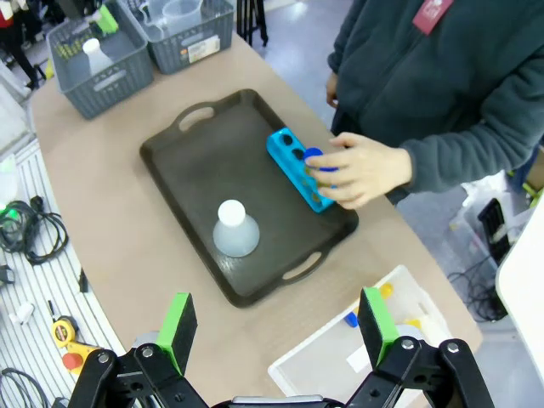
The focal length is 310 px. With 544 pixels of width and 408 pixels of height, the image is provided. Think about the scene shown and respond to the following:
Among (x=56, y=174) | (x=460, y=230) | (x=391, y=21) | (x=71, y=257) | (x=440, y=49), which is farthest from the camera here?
(x=460, y=230)

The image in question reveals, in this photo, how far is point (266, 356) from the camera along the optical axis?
19.78 inches

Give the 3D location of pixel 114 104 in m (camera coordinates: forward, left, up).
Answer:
(0.645, 0.381, 0.254)

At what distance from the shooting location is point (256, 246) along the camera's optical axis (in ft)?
1.841

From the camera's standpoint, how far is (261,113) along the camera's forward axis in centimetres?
65.7

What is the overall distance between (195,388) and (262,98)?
1.949 feet

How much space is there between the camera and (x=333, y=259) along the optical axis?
1.866 ft

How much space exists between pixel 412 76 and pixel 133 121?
1.944 feet

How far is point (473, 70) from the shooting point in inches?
15.54

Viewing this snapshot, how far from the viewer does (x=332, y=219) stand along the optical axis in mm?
590

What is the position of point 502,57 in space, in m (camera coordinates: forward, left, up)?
(0.341, -0.359, 0.237)

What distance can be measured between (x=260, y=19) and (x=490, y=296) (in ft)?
7.140

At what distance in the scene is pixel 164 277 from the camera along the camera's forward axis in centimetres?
53.6

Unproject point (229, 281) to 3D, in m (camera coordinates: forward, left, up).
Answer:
(0.540, 0.078, -0.130)

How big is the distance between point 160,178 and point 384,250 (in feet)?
1.545

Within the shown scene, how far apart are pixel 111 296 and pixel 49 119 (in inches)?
19.63

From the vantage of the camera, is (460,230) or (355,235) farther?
(460,230)

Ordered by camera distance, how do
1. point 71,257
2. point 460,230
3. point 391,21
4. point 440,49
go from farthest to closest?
point 460,230, point 71,257, point 391,21, point 440,49

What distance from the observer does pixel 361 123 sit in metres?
0.673

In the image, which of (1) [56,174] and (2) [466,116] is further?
(1) [56,174]

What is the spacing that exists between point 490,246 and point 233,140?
1533 mm

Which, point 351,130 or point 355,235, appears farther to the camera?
point 351,130

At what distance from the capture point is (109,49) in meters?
0.707
